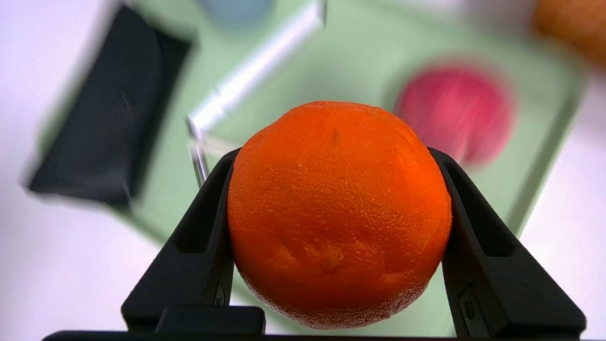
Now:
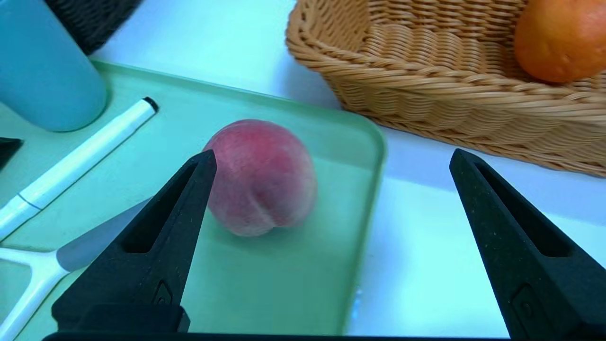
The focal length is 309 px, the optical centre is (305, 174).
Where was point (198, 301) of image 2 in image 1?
hidden
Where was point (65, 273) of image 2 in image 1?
hidden
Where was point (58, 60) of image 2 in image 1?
out of view
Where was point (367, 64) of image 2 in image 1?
out of view
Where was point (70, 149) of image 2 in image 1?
[240, 58]
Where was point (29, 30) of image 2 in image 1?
out of view
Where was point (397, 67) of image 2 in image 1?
out of view
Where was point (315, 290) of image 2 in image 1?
hidden
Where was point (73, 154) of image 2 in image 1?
[250, 66]
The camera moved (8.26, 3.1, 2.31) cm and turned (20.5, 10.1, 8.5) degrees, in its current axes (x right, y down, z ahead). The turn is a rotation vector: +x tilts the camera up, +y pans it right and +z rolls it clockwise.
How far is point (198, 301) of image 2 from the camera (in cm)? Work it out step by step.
Same point in image 1: hidden, so can't triangulate
Depth by eye ≈ 19.2 cm
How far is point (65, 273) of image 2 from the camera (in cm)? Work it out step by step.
Same point in image 1: hidden, so can't triangulate
Depth by eye ≈ 19.9 cm
